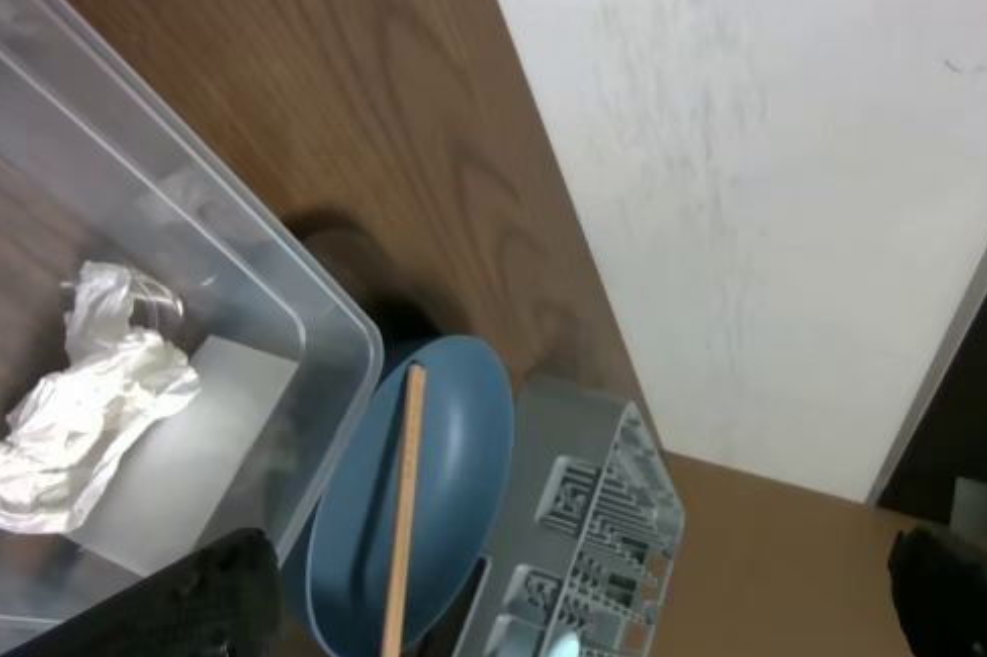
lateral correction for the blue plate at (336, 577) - left: 152 mm
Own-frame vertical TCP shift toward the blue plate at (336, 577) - down
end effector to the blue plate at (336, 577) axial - 225 mm
